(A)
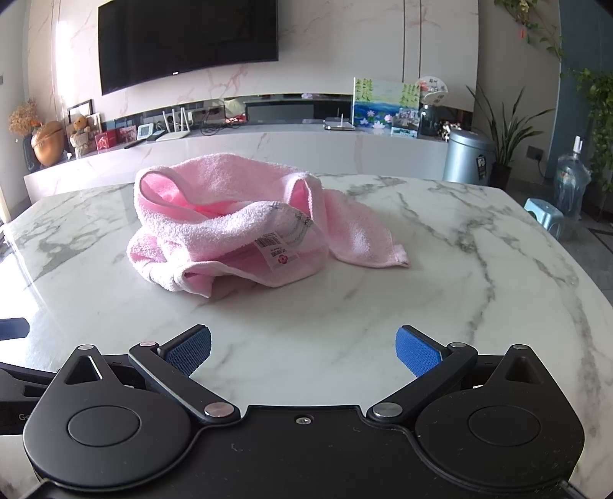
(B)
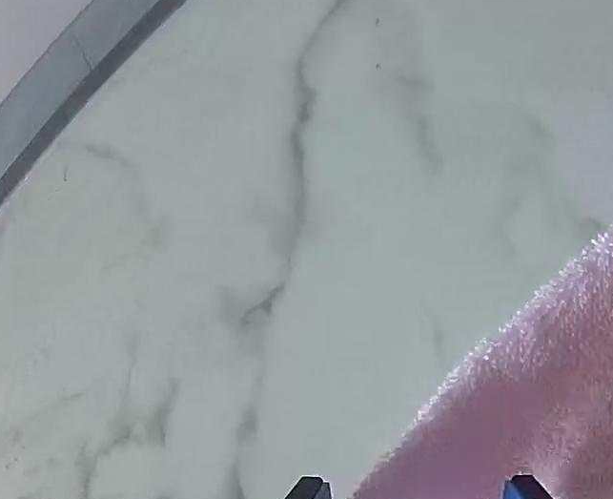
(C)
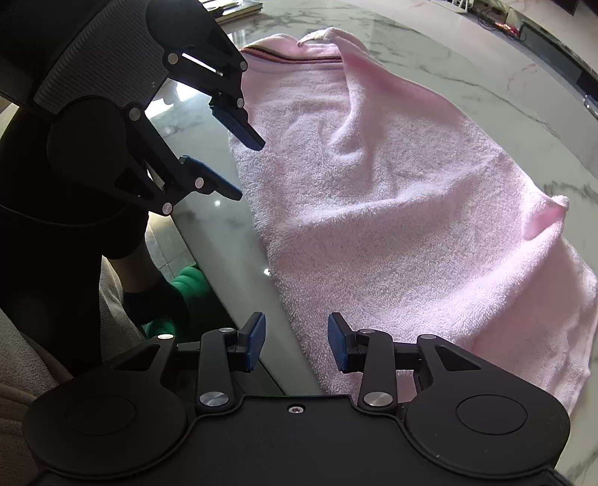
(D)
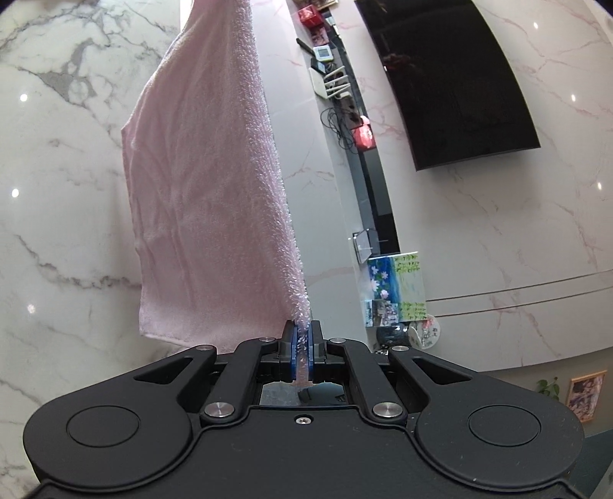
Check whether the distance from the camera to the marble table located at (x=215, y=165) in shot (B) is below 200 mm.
no
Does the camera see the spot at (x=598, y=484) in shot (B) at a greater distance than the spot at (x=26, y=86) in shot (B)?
no
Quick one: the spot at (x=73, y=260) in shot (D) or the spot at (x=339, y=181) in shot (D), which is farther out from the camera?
the spot at (x=339, y=181) in shot (D)
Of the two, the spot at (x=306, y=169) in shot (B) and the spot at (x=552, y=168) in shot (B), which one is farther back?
the spot at (x=306, y=169) in shot (B)
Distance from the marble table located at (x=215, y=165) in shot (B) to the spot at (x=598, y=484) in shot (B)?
195 mm
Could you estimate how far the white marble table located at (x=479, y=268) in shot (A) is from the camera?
276 mm
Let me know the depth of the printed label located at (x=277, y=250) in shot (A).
261 mm
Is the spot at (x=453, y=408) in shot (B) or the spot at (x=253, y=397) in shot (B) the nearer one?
the spot at (x=453, y=408) in shot (B)
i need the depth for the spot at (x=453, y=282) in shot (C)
190 mm
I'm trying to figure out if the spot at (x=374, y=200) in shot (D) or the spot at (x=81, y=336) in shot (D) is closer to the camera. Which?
the spot at (x=81, y=336) in shot (D)
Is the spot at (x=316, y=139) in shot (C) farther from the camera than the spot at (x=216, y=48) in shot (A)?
no
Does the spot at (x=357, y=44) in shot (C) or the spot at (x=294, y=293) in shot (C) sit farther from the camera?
the spot at (x=357, y=44) in shot (C)
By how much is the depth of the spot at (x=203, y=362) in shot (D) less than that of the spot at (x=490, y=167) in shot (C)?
149 mm
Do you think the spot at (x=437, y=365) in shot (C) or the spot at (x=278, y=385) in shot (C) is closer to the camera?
the spot at (x=437, y=365) in shot (C)
